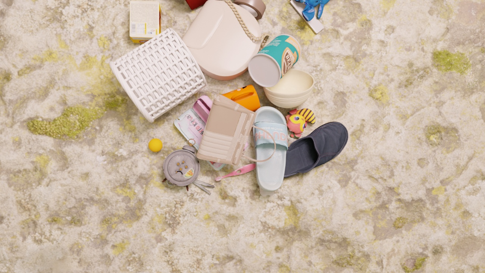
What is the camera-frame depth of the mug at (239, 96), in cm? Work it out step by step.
Opposite edges: (222, 95), (252, 85)
Real span across the view ≈ 9.0 cm
Apparent span = sqrt((252 - 222)^2 + (95 - 85)^2) = 32 px
Focal length ≈ 350 px
Distance from the camera = focal length * real span / apparent span = 350 * 9.0 / 32 = 98.4 cm
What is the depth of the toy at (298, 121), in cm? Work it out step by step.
Opposite edges: (296, 108), (296, 138)
Real span across the view ≈ 9.3 cm
Apparent span = 138 - 108 = 30 px
Distance from the camera = focal length * real span / apparent span = 350 * 9.3 / 30 = 108.5 cm
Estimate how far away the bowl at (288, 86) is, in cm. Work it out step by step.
Opposite edges: (271, 102), (311, 76)
Real span across the view ≈ 14.2 cm
Apparent span = sqrt((311 - 271)^2 + (102 - 76)^2) = 48 px
Distance from the camera = focal length * real span / apparent span = 350 * 14.2 / 48 = 103.5 cm
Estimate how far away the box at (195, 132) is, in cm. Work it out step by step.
Opposite edges: (179, 116), (224, 166)
Real span across the view ≈ 19.6 cm
Apparent span = sqrt((224 - 179)^2 + (166 - 116)^2) = 67 px
Distance from the camera = focal length * real span / apparent span = 350 * 19.6 / 67 = 102.4 cm
